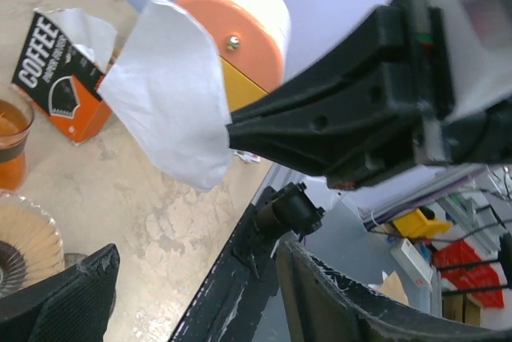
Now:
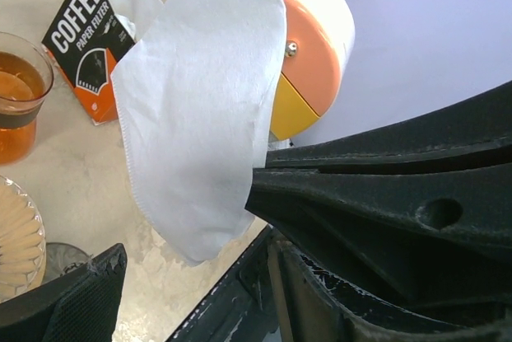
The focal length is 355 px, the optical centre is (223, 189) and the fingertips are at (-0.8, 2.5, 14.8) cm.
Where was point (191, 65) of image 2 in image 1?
[161, 76]
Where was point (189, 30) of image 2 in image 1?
[150, 55]
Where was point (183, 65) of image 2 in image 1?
[156, 76]
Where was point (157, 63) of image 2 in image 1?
[135, 78]
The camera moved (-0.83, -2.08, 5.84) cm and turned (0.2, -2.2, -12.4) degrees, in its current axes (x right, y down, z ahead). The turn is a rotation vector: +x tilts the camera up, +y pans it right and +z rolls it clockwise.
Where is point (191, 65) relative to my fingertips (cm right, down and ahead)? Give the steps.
Match in image 1: (161, 76)
Lens distortion: small
With the camera's turn undone = (161, 76) rotated by (-0.2, 2.2, 12.4) degrees = (200, 69)
Parallax in x = 200 − 191 = 9 px, too small to triangulate
Depth by eye ≈ 13.4 cm
Right of the camera = (x − centre x) × depth / focal length = (191 − 223) × 13.4 / 355 = -1.2 cm
Down from the camera = (y − centre y) × depth / focal length = (65 − 189) × 13.4 / 355 = -4.7 cm
Offset = (right, down, depth) − fingertips = (-1.2, -4.7, 13.4) − (-0.8, 2.5, 14.8) = (-0.4, -7.2, -1.4) cm
If I closed now, would that point be between the fingertips? no
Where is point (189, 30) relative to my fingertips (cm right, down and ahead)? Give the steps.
Match in image 1: (150, 55)
Lens distortion: too large to triangulate
Depth by eye ≈ 13.3 cm
Right of the camera = (x − centre x) × depth / focal length = (189 − 223) × 13.3 / 355 = -1.3 cm
Down from the camera = (y − centre y) × depth / focal length = (30 − 189) × 13.3 / 355 = -6.0 cm
Offset = (right, down, depth) − fingertips = (-1.3, -6.0, 13.3) − (-0.8, 2.5, 14.8) = (-0.5, -8.5, -1.5) cm
If I closed now, would that point be between the fingertips? no
